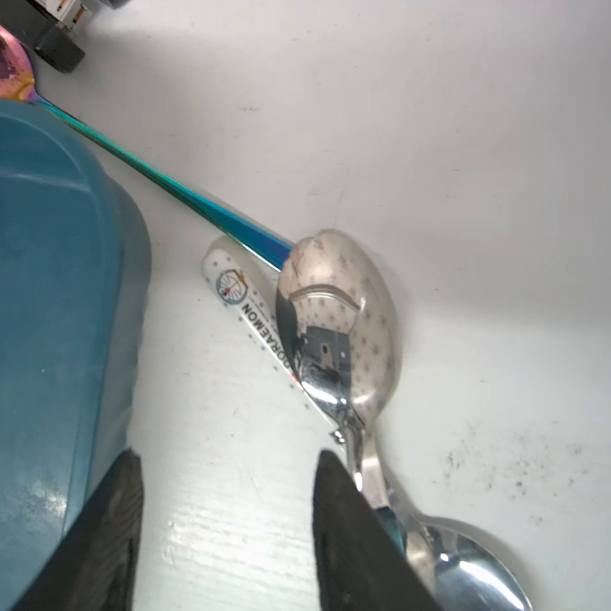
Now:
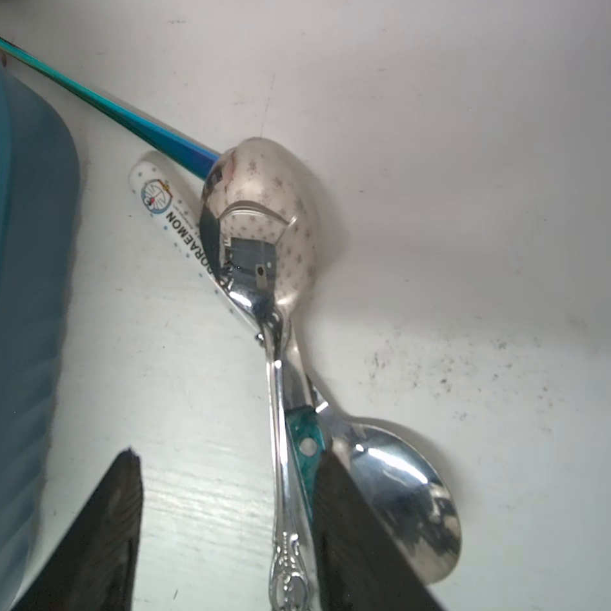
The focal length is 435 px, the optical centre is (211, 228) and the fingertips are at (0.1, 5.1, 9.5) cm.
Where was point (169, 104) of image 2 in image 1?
[242, 191]
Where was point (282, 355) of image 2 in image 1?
[359, 453]
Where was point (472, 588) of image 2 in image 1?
out of view
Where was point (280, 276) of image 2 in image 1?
[356, 368]
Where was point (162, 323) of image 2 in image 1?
[230, 410]
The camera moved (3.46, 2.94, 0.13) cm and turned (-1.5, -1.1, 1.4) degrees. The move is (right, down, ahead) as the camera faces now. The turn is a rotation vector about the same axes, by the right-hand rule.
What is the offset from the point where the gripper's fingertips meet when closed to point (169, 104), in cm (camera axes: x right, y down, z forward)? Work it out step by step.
Match in image 1: (242, 191)
Lens distortion: small
Without the rotation = (242, 191) rotated by (1.5, 1.1, -1.4) degrees = (249, 179)
Disparity in x = 249 − 169 = 80 px
Pixels from centre = 249 − 211 = 38 px
Depth = (focal length × move right − pixels from centre × move ahead) ÷ disparity = (435 × 3.46 − 38 × 0.13) ÷ 80 = (1505.1 − 4.94) ÷ 80 = 1500.16 ÷ 80 = 18.8 cm
Right of the camera ≈ -1.8 cm
Down from the camera ≈ -5.0 cm
Offset = (right, down, depth) − fingertips = (-1.8, -5.0, 18.8) − (0.1, 5.1, 9.5) = (-1.9, -10.1, 9.3) cm
Between the fingers? no
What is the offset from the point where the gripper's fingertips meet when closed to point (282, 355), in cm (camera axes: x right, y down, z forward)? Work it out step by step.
Match in image 1: (359, 453)
Lens distortion: small
Without the rotation = (359, 453) rotated by (1.5, 1.1, -1.4) degrees = (372, 436)
Disparity in x = 372 − 282 = 90 px
Pixels from centre = 372 − 211 = 161 px
Depth = (focal length × move right − pixels from centre × move ahead) ÷ disparity = (435 × 3.46 − 161 × 0.13) ÷ 90 = (1505.1 − 20.93) ÷ 90 = 1484.17 ÷ 90 = 16.5 cm
Right of the camera ≈ 2.7 cm
Down from the camera ≈ 4.5 cm
Offset = (right, down, depth) − fingertips = (2.7, 4.5, 16.5) − (0.1, 5.1, 9.5) = (2.6, -0.6, 7.0) cm
Between the fingers? no
